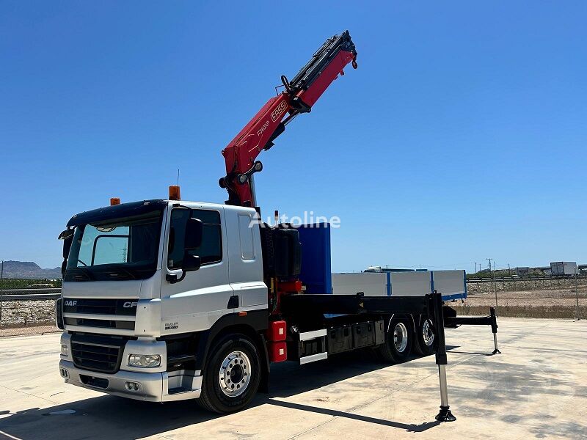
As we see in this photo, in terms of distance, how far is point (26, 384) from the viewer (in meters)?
9.41

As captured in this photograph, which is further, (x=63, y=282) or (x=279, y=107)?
(x=279, y=107)

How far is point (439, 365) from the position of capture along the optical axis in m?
6.42

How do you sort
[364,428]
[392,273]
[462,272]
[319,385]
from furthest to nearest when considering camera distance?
[462,272]
[392,273]
[319,385]
[364,428]

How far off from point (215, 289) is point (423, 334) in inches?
264

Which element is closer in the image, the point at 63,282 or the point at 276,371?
the point at 63,282

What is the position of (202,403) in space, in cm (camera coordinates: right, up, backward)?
(-124, -249, -656)

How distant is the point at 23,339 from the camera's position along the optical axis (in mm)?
17125

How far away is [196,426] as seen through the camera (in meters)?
6.31

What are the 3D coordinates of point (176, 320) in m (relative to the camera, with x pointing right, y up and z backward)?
(-1.49, -1.29, -6.17)

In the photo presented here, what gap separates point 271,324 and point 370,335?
9.86 ft

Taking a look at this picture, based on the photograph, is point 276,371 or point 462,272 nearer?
point 276,371

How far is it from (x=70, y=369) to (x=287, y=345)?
128 inches

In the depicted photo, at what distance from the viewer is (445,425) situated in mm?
6043

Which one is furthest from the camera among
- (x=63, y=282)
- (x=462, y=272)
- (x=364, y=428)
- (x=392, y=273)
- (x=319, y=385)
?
(x=462, y=272)

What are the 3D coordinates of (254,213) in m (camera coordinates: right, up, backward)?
(-0.62, 0.10, -7.63)

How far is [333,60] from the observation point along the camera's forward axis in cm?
1196

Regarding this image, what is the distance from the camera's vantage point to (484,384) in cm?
838

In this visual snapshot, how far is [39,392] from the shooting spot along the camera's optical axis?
8.68m

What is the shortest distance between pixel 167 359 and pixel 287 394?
2.72m

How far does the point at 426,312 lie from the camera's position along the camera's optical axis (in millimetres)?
6996

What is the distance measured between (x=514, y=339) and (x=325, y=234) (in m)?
8.87

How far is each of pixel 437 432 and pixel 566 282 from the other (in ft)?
207
